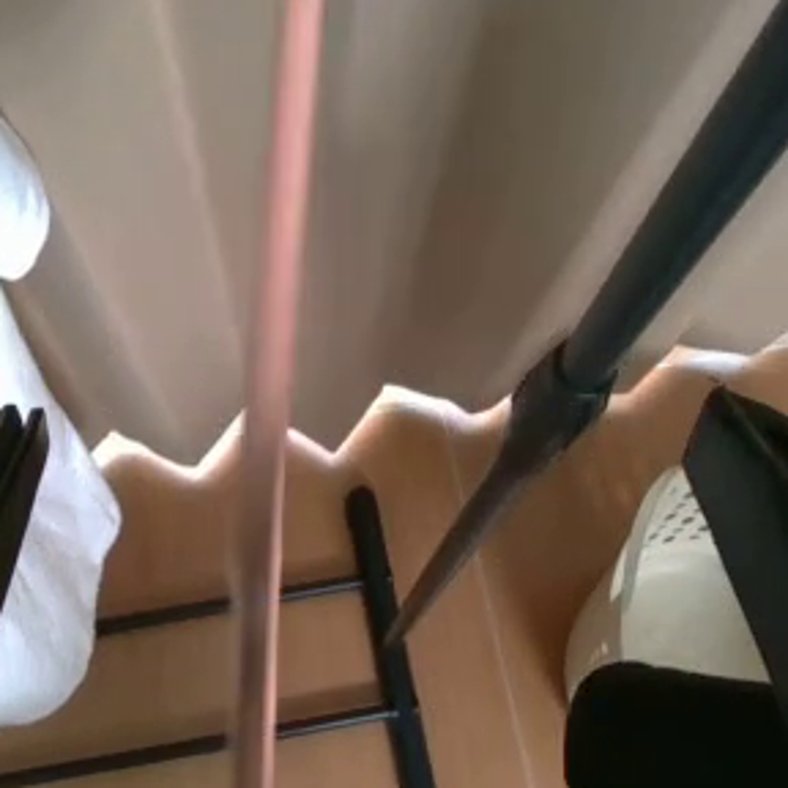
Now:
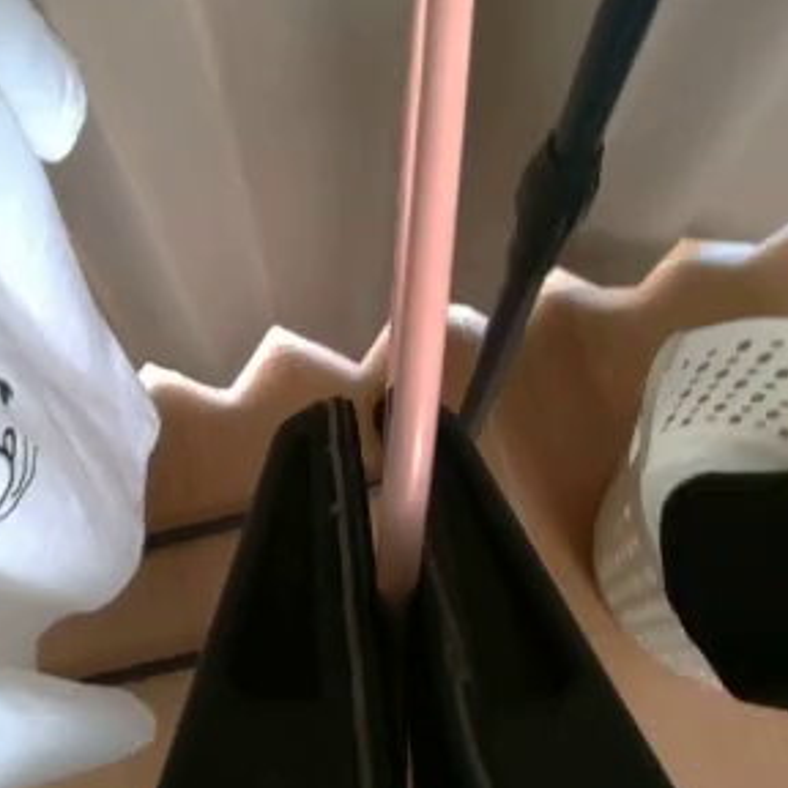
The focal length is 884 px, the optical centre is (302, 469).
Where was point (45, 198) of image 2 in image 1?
[0, 316]
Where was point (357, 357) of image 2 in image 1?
[331, 445]
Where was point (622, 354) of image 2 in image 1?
[609, 458]
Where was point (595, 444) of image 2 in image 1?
[573, 551]
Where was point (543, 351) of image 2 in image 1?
hidden
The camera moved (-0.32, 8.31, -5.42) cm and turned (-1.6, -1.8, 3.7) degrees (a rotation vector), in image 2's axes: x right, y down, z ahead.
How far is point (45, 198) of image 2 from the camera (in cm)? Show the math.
Same point in image 1: (0, 316)
Lens distortion: small
Without the rotation = (0, 316) rotated by (1.6, 1.8, -3.7) degrees = (19, 311)
Parallax in y = 311 - 198 = 113 px
Pixels from centre = 311 - 469 = -158 px
Depth = (focal length · move down - pixels from centre · move ahead) / parallax = (884 · 8.31 - (-158) · (-5.42)) / 113 = (7346.04 - 856.36) / 113 = 6489.68 / 113 = 57.4 cm
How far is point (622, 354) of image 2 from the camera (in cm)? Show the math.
Same point in image 1: (609, 458)
Lens distortion: small
Without the rotation = (609, 458) rotated by (1.6, 1.8, -3.7) degrees = (639, 412)
Parallax in y = 412 - 354 = 58 px
Pixels from centre = 412 - 469 = -57 px
Depth = (focal length · move down - pixels from centre · move ahead) / parallax = (884 · 8.31 - (-57) · (-5.42)) / 58 = (7346.04 - 308.94) / 58 = 7037.1 / 58 = 121.3 cm
